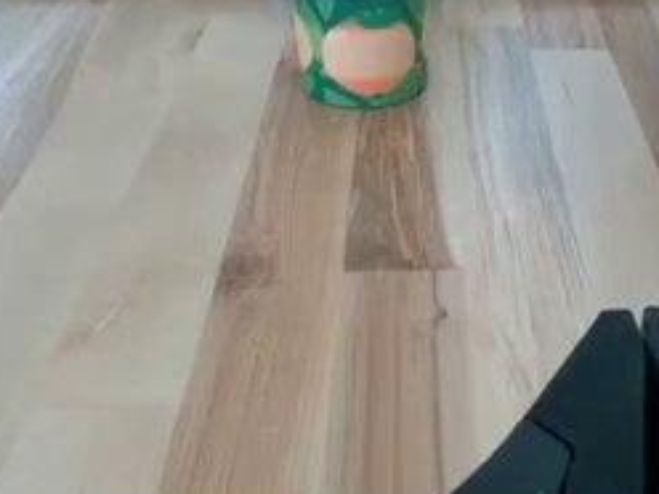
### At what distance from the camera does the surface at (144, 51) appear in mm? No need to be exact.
473

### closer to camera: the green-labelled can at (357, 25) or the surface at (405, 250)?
surface at (405, 250)

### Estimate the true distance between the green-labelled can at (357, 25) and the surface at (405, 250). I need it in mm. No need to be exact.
121

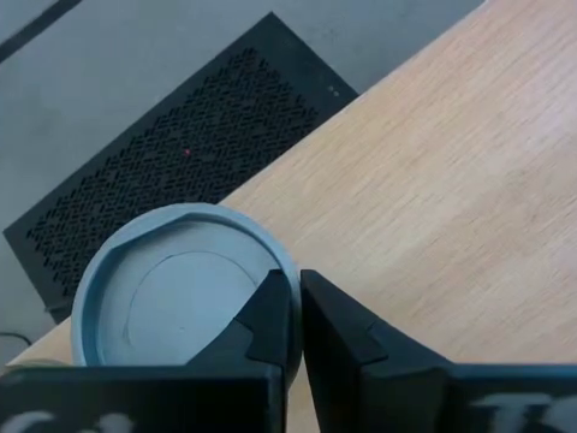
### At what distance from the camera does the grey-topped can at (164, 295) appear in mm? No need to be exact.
112

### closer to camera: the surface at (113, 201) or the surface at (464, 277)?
surface at (464, 277)

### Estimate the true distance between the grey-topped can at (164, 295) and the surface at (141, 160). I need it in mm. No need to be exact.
539

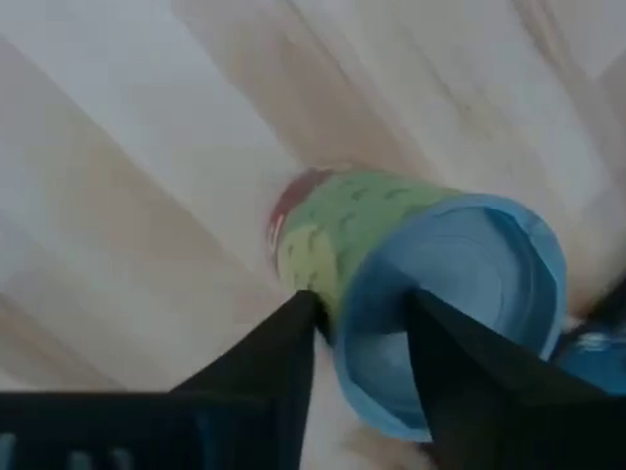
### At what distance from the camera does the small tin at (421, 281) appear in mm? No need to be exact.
101

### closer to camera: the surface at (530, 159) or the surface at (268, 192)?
surface at (268, 192)

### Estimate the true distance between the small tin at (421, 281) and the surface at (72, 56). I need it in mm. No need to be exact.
134

